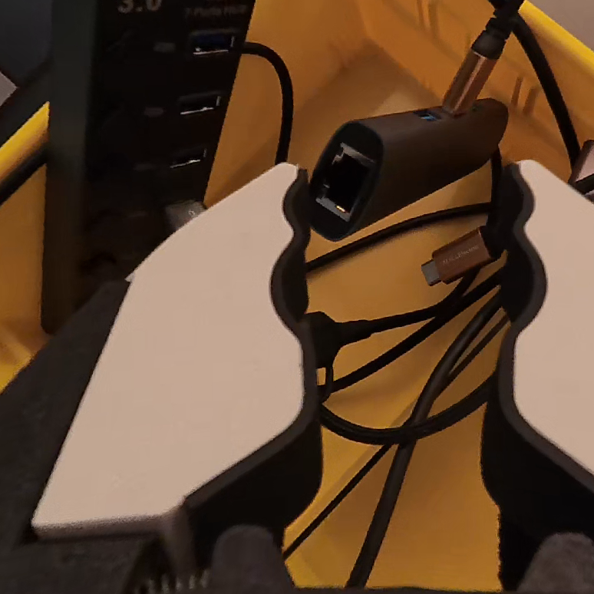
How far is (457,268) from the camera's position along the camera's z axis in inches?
7.45

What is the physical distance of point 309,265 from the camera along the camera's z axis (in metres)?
0.274

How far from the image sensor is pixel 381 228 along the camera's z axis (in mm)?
269

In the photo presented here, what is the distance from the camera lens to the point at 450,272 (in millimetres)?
191

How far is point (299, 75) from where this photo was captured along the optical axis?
0.264 metres

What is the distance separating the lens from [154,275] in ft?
0.326
